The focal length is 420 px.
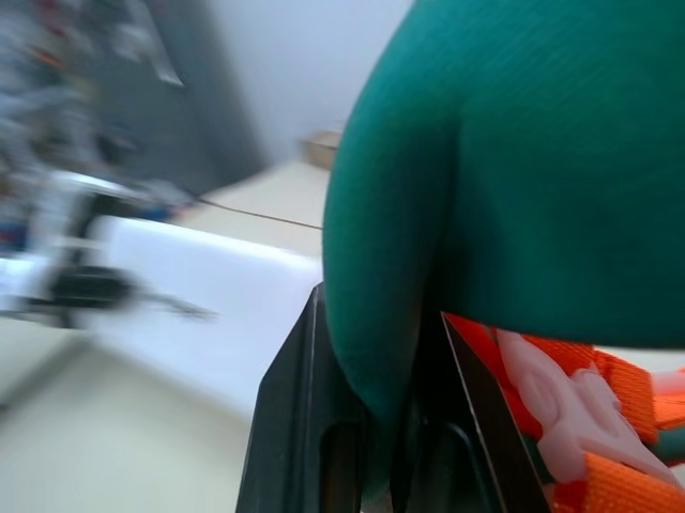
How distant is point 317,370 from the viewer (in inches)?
2.42

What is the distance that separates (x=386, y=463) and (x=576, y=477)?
5.0 centimetres

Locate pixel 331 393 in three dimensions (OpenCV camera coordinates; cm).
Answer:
(-0.1, 1.9, 5.8)

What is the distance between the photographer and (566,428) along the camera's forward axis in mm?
97

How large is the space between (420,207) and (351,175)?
0.010 m

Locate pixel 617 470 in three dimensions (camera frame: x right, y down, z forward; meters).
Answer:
(0.059, 0.045, 0.088)

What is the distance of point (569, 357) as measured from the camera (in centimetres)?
11.2

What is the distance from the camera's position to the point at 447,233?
0.061 m

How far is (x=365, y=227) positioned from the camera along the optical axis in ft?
0.182

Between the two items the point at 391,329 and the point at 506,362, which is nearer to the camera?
the point at 391,329

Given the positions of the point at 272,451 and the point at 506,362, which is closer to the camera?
the point at 272,451

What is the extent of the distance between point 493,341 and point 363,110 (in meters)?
0.072

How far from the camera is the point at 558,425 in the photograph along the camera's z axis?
0.098 meters

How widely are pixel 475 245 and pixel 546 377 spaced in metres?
0.064

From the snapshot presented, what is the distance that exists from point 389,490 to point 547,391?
0.055 m

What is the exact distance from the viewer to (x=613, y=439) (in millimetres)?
98

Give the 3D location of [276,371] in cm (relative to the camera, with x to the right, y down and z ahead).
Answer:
(-0.9, 1.8, 6.5)

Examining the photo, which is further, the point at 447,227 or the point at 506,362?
the point at 506,362

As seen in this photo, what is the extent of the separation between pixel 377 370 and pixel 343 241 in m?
0.019

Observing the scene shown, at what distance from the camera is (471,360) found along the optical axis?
0.218ft

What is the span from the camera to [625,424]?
105mm
